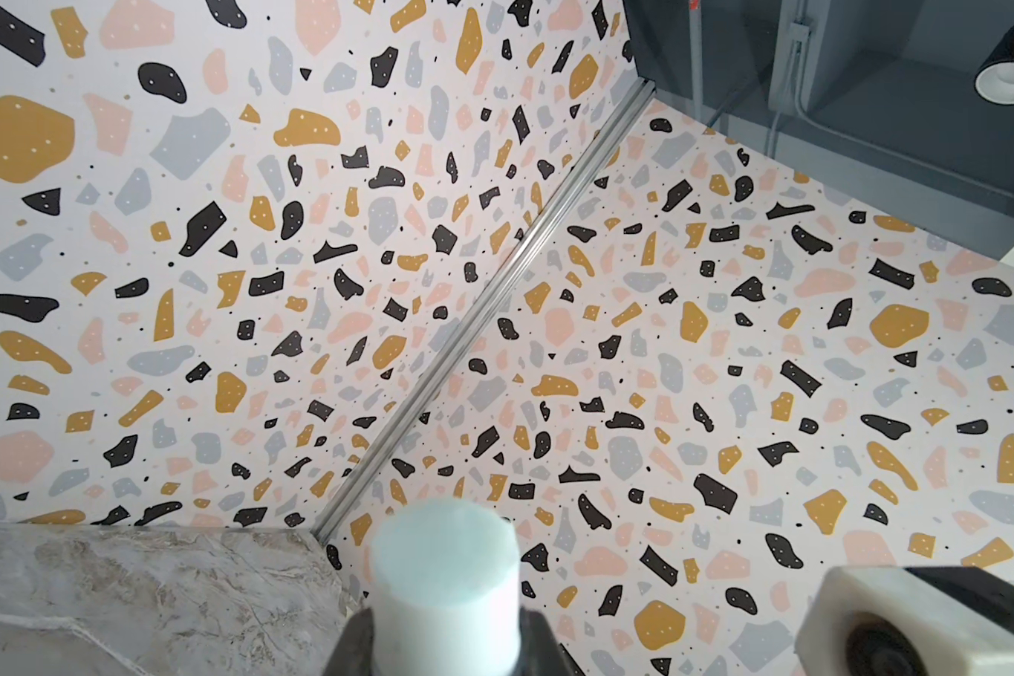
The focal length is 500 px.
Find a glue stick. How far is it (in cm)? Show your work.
Location: (446, 547)
Edges: (372, 642), (520, 640)
Size in pixels = sqrt((520 - 372)^2 + (642 - 640)^2) = 148 px
Real size: about 2.2 cm
Depth = focal length * real size / size in pixels = 500 * 2.2 / 148 = 7.4 cm
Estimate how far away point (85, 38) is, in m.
0.37
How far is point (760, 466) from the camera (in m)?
0.69
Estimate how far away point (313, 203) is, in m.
0.57
